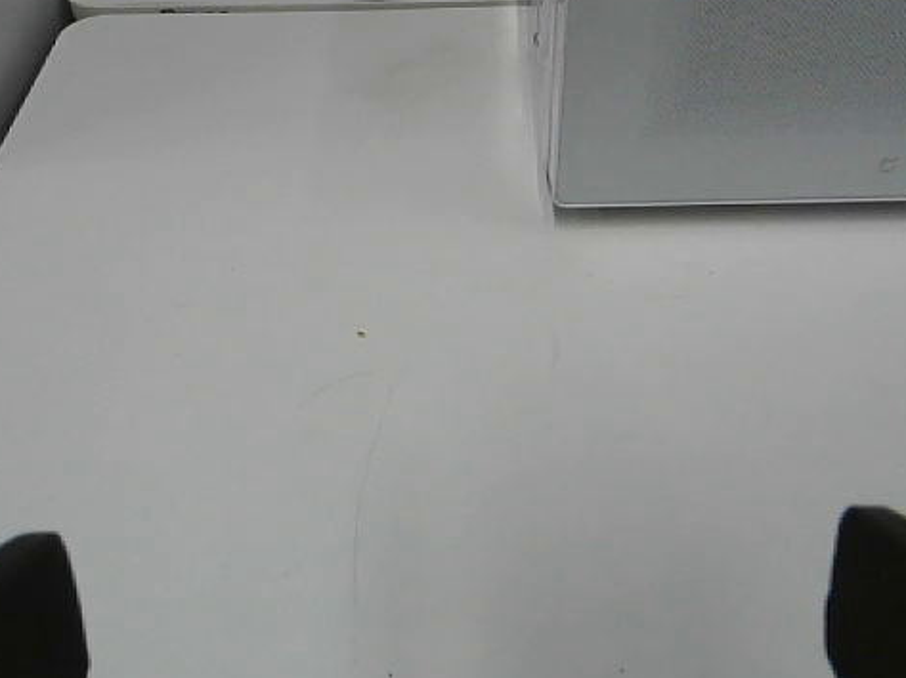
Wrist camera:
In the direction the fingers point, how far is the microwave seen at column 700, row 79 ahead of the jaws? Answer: 15.2 inches.
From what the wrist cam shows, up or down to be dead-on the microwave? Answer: Up.
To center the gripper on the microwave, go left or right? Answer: Right.
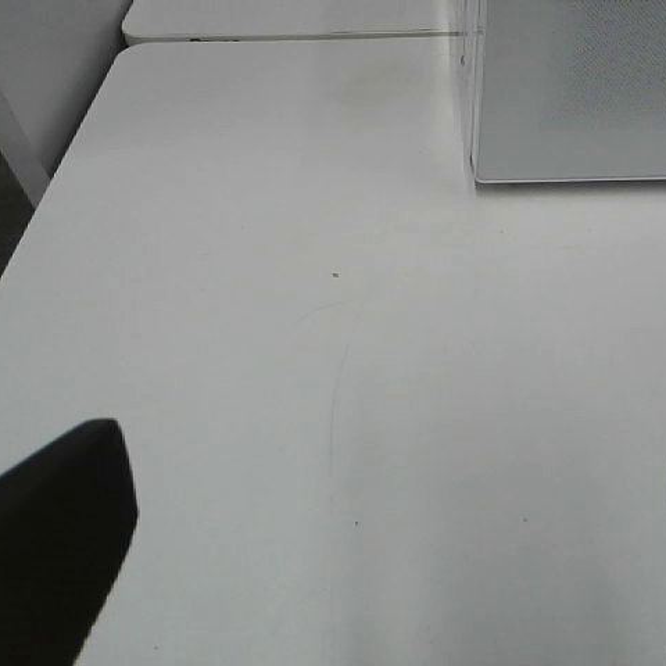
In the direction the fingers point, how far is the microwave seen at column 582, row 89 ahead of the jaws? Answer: 15.2 inches.
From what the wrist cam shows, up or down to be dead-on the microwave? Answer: Up.
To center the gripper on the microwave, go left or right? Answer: Right.
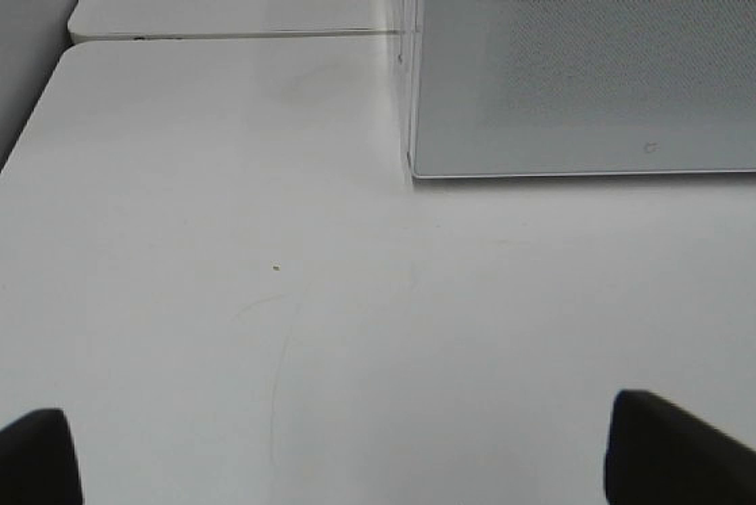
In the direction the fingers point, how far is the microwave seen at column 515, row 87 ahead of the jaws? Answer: 15.1 inches.
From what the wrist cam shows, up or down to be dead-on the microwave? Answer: Up.
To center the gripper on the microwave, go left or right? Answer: Right.
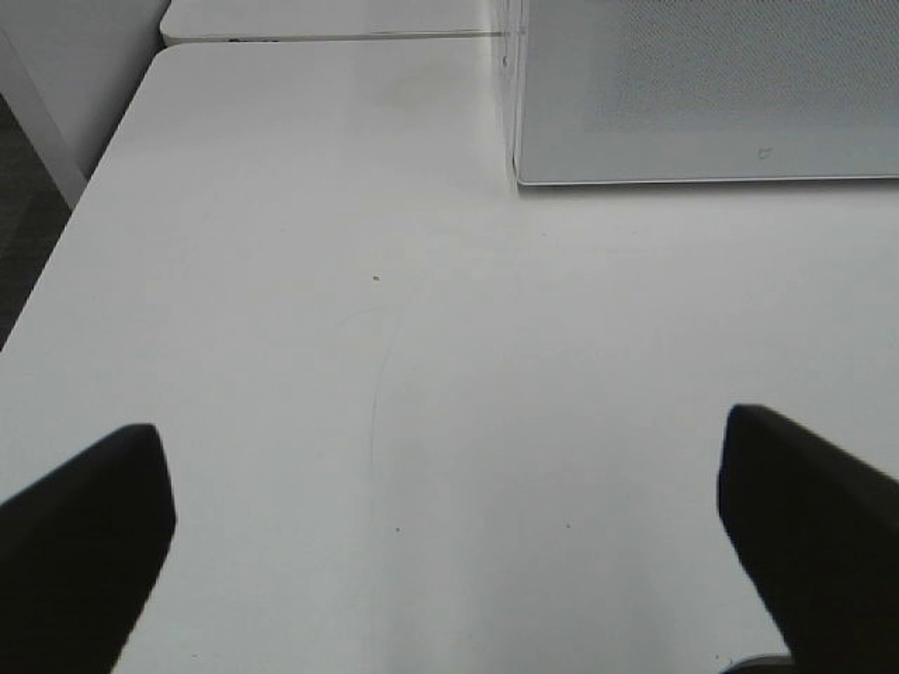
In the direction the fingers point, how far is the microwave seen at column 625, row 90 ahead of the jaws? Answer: 15.2 inches.
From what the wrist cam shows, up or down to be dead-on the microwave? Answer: Up.
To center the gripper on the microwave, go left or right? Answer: Right.
